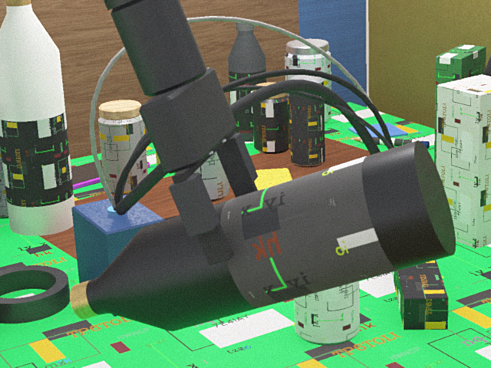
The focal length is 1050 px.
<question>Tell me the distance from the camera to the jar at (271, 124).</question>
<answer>Approx. 5.4 ft.</answer>
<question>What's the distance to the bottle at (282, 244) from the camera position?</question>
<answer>Approx. 2.5 ft.</answer>
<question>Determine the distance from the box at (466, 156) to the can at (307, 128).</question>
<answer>Approx. 1.2 ft.</answer>
